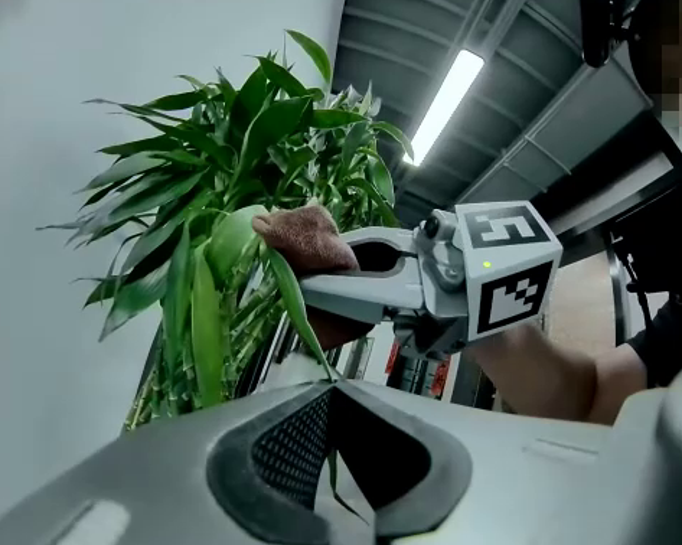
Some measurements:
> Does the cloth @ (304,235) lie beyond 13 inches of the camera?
No.
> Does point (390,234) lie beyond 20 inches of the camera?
No.
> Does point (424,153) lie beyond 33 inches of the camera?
Yes.
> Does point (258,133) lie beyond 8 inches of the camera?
Yes.
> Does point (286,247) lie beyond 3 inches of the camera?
Yes.
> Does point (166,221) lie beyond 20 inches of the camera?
No.
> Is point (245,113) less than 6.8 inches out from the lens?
No.
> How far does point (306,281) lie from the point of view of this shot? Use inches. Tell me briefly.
About 6.1 inches from the camera.
